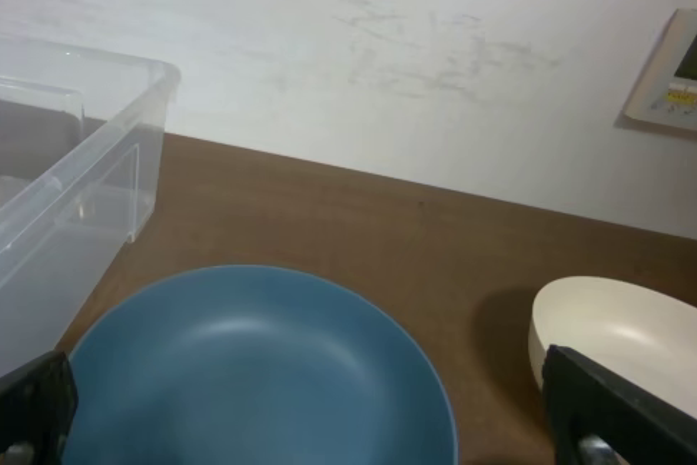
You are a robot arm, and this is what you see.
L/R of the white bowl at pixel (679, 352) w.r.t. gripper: Right.
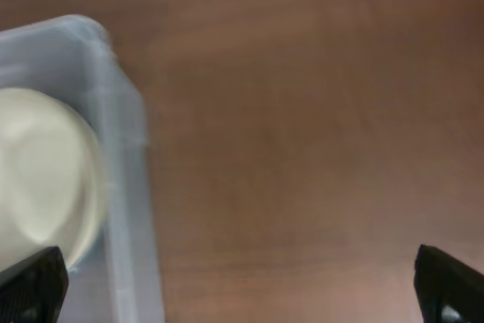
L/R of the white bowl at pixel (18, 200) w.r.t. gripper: Left.
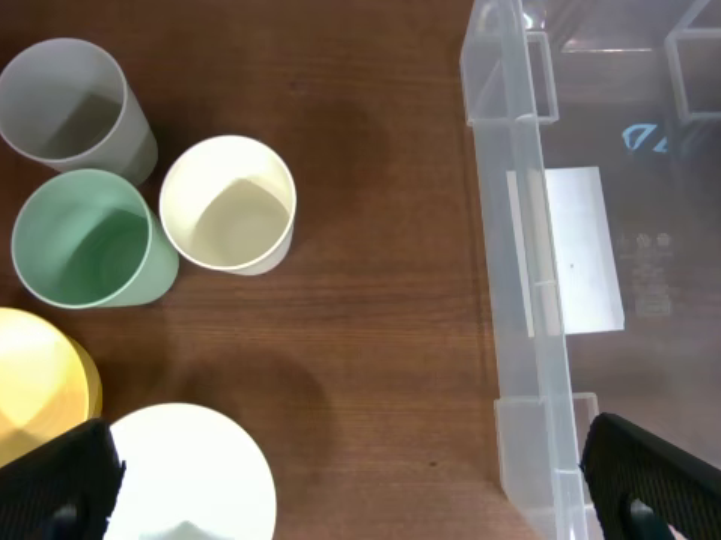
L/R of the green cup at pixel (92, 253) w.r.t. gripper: Left.
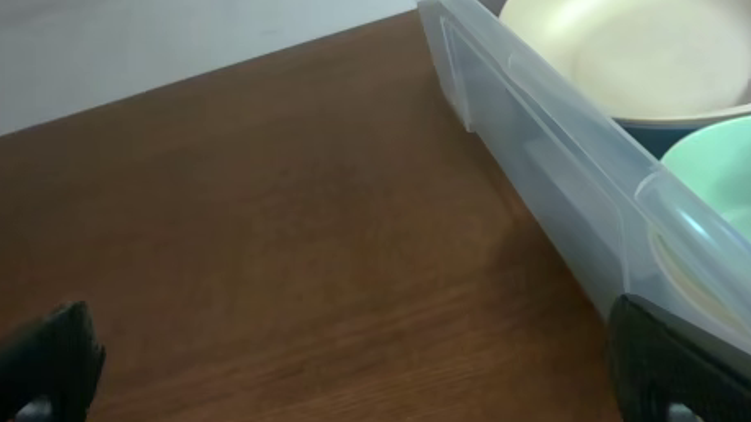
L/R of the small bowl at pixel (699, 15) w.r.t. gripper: Right.
